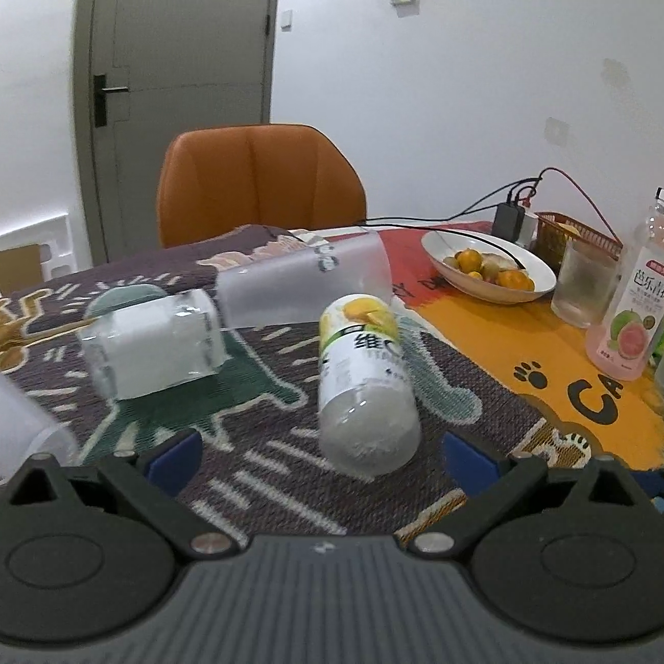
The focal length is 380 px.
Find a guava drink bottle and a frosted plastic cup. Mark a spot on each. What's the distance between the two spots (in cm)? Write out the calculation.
Guava drink bottle: pixel (629, 328), depth: about 30.9 cm
Frosted plastic cup: pixel (285, 289), depth: about 32.6 cm
Difference in the image plane: about 36.0 cm
Depth difference = 32.6 - 30.9 = 1.7 cm
Distance = sqrt(difference in the image plane^2 + depth difference^2) = sqrt(36.0^2 + 1.7^2) = 36.0 cm
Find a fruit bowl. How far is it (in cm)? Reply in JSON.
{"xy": [439, 243], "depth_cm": 51.5}
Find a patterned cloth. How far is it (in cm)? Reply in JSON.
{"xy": [265, 478], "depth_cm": 22.2}
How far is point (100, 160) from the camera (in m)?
1.212
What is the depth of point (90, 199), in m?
1.270
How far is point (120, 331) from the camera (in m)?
0.234
